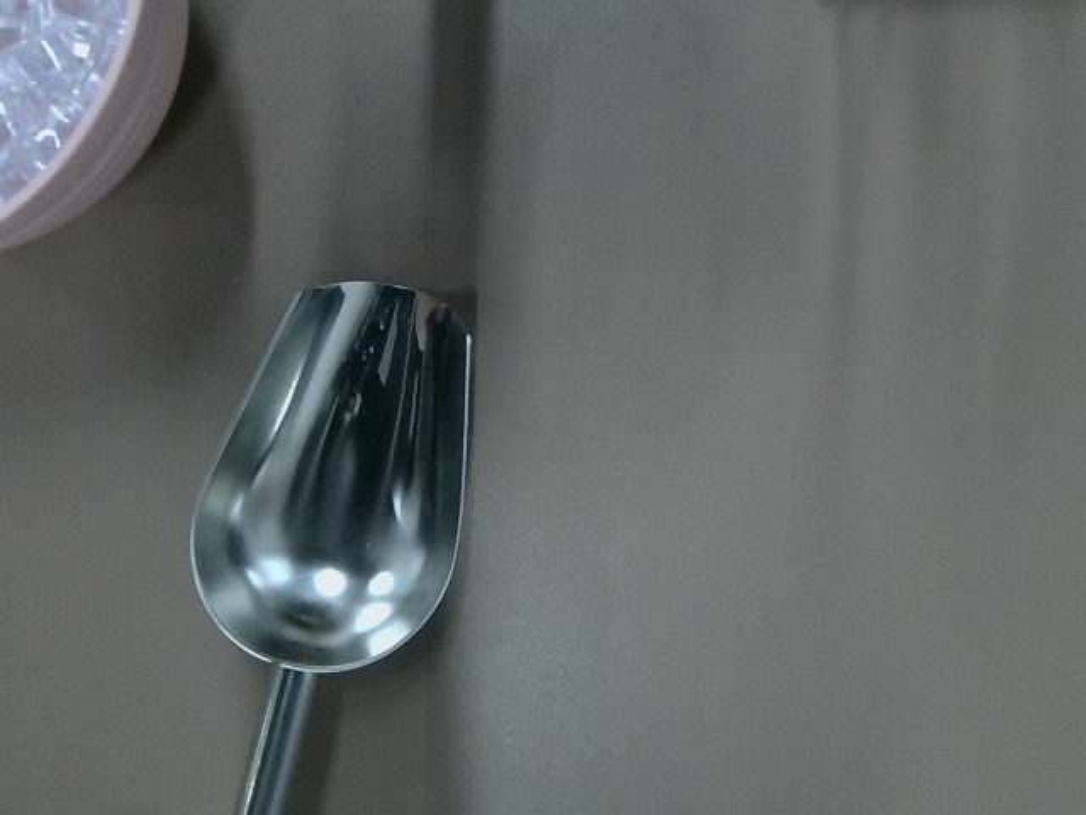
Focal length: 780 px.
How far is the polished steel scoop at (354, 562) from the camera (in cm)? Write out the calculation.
True size ~ 9.9 cm
Edges: (200, 494), (440, 601)
Size in the image = sqrt((440 - 200)**2 + (601 - 494)**2) = 263 px
Depth = focal length * true size / size in the image = 780 * 9.9 / 263 = 29.4 cm
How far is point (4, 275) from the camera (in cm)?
32.1
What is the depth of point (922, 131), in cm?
31.5
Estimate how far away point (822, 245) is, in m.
0.319
